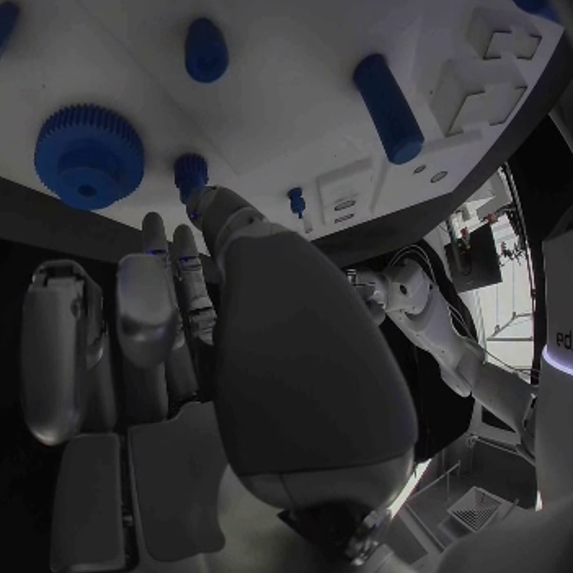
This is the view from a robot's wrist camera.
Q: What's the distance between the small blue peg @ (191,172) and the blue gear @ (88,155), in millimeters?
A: 59
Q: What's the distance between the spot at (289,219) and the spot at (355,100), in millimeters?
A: 159
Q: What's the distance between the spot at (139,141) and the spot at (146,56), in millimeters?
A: 52
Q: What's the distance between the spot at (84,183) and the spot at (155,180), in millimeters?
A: 53
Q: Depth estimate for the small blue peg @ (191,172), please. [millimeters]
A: 113
